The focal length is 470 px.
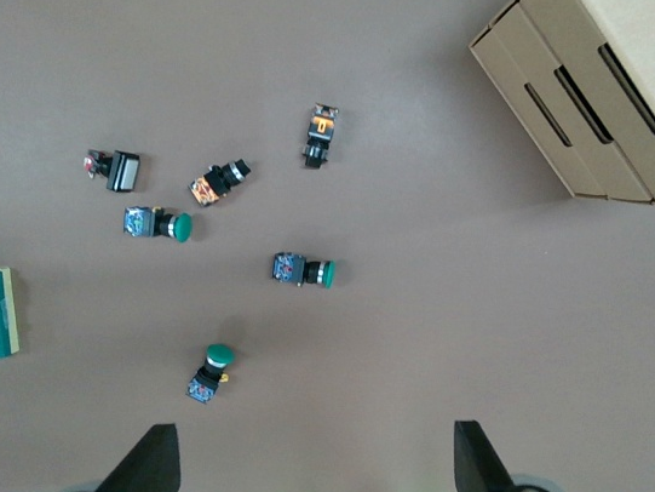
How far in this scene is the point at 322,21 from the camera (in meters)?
0.591

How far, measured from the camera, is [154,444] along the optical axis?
0.136 metres

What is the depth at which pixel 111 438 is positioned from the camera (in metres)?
0.690

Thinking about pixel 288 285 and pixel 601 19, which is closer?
pixel 601 19

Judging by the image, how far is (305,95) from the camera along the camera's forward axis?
60.5cm

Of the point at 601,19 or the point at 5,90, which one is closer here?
the point at 601,19

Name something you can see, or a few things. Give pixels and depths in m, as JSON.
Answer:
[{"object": "cardboard box", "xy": [636, 74], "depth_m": 0.351}]

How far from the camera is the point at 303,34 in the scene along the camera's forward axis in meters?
0.594

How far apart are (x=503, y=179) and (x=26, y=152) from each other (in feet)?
2.061

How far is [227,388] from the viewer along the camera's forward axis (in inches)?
26.44

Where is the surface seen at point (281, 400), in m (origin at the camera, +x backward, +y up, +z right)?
(-0.671, -0.222, -0.066)

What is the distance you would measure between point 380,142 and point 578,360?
416 millimetres

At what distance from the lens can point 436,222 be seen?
624 mm

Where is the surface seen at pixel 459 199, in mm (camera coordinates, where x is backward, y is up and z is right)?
(-618, 62, 176)

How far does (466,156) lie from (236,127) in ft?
0.989

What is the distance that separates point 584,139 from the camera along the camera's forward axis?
480mm

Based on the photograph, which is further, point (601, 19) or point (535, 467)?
point (535, 467)

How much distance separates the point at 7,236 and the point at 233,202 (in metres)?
0.311
